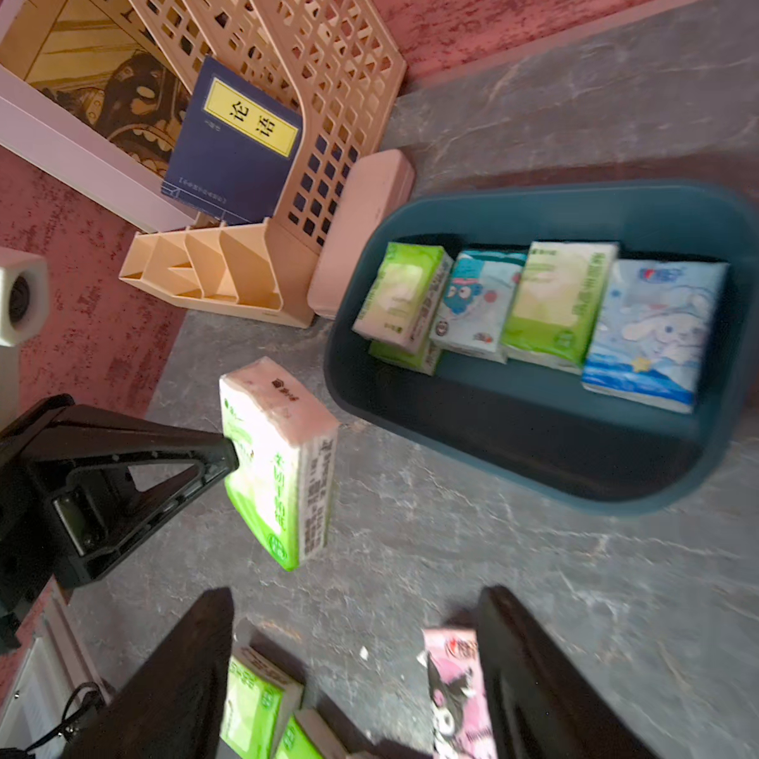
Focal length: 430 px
The along-axis distance from the fingertips to the blue packet at (661, 296) works out to 16 cm.
The image puts the pale green packet at (413, 272) at a depth of 31 cm.
Your fingertips get to the pink case at (379, 183) if you move the hand 3 cm to the right, 6 cm up and 39 cm forward.
In the left-right direction, the blue packet at (661, 296) is displaced from the claw by 17 cm to the right.
In the camera picture, the jaws need to travel toward the blue packet at (661, 296) by going up.
To bring the tool in line with the pale green packet at (413, 272), nudge it right.
Relative to where the jaws point in the wrist view, the pale green packet at (413, 272) is 1 cm up.
